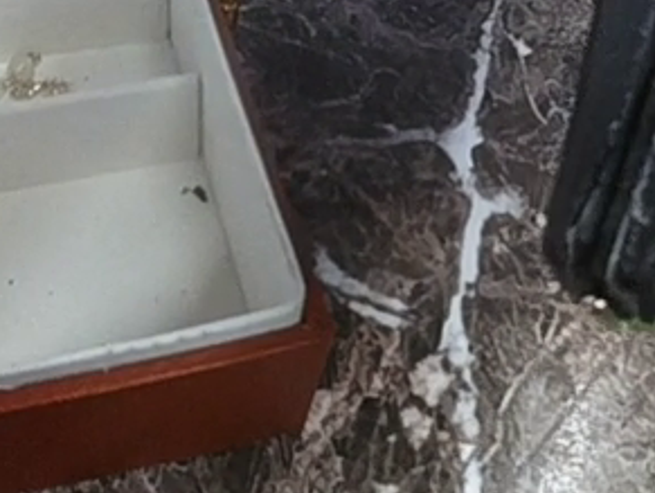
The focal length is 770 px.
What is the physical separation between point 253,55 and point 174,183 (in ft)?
0.207

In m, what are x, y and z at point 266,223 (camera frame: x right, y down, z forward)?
(-0.012, -0.004, 0.153)

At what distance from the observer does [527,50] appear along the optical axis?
27.7cm

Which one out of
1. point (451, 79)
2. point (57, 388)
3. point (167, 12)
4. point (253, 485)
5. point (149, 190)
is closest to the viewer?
point (57, 388)

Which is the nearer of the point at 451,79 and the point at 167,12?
the point at 167,12

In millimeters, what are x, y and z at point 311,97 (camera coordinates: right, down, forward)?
(-5, -49, 250)

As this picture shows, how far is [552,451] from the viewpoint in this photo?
0.196 m

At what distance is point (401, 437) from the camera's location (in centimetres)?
19.4

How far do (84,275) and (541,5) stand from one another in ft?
0.677

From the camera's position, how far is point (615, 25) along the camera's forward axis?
75 mm

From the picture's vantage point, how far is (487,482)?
0.624ft

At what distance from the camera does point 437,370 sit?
20.6 cm

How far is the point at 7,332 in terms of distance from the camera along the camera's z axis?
189 mm

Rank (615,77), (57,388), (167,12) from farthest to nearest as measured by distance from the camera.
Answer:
(167,12) > (57,388) > (615,77)

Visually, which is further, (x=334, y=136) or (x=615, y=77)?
(x=334, y=136)

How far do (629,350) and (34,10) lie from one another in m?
0.208

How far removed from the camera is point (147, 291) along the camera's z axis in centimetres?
20.1

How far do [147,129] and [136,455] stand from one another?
8.9cm

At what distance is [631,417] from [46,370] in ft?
0.512

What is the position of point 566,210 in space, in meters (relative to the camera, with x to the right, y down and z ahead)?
(0.025, -0.004, 0.078)

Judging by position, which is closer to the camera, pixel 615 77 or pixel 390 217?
pixel 615 77

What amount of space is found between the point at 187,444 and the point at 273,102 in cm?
12.0

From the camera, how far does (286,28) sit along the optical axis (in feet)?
0.875
